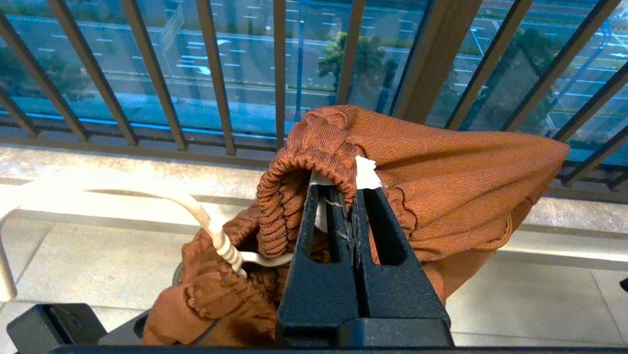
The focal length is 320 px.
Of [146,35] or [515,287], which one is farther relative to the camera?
[515,287]

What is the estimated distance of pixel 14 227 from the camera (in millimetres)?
994

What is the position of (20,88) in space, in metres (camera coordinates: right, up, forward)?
(-0.732, 0.222, 0.776)

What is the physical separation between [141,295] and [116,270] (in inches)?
4.68

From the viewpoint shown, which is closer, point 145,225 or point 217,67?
point 217,67

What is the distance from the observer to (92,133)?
0.868m

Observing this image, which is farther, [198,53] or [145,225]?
[145,225]

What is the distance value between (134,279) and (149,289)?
0.061m

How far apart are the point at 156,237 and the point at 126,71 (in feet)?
1.762

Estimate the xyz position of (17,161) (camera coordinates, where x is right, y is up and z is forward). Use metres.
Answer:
(-0.807, 0.047, 0.847)

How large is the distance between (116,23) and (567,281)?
1.472 m

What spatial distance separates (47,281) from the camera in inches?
35.72

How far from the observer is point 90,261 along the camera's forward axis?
0.949 metres

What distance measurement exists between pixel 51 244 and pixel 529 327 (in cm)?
150.2

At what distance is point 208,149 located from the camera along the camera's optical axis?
826mm

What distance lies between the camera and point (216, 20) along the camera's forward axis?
22.97 inches

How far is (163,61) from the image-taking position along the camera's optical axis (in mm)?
661

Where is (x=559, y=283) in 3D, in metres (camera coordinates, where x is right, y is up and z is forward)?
(0.824, -0.354, 1.050)

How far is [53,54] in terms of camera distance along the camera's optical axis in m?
0.682

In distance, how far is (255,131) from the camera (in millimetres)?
799

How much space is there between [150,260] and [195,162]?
0.367 metres
